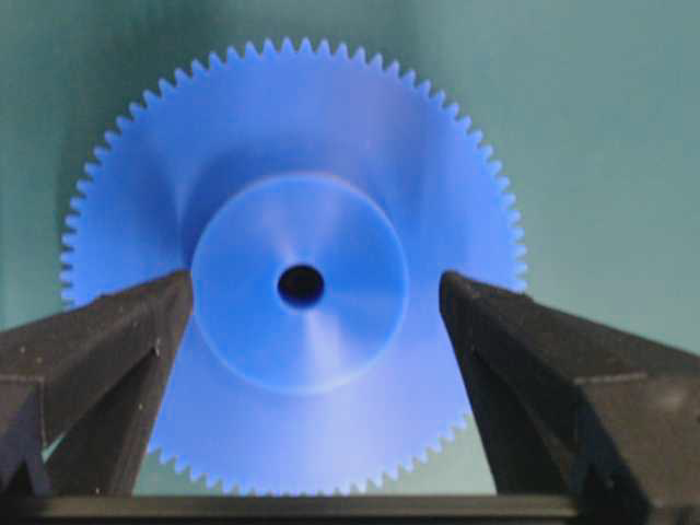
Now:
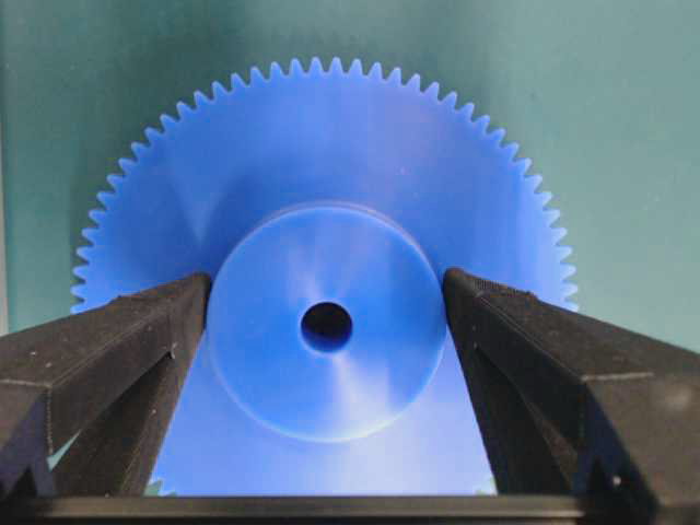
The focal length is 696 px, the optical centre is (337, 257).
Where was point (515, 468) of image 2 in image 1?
on the gripper
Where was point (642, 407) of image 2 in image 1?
on the gripper
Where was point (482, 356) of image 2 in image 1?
on the gripper
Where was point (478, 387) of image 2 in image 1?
on the gripper
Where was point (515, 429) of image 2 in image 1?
on the gripper
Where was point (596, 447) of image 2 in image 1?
on the gripper
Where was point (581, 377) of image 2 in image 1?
on the gripper
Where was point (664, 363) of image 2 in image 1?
on the gripper
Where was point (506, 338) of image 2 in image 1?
on the gripper
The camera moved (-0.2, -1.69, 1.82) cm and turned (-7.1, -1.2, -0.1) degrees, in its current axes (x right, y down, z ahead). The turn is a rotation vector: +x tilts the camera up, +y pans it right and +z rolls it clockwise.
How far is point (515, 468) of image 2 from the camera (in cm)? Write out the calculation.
Same point in image 1: it moves with the camera, so can't triangulate
Estimated depth ≈ 12.5 cm
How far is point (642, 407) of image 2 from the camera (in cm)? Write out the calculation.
Same point in image 1: it moves with the camera, so can't triangulate
Estimated depth ≈ 9.0 cm
